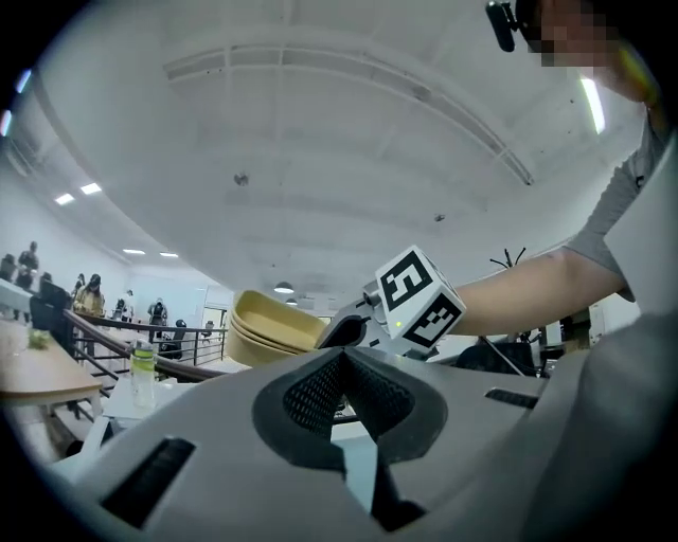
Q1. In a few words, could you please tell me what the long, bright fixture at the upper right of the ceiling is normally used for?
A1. Lighting the room

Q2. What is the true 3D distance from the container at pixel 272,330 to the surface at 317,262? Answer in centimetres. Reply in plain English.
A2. Going straight from the container at pixel 272,330 to the surface at 317,262 covers 474cm.

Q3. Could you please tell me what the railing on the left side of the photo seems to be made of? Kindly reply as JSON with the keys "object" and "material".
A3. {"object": "railing", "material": "metal"}

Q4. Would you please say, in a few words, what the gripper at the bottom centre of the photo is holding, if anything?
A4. Nothing, as far as visible

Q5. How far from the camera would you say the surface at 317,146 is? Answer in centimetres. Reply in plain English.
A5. Looking through the camera, the surface at 317,146 is about 198cm away.

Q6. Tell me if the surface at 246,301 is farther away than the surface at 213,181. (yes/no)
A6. no

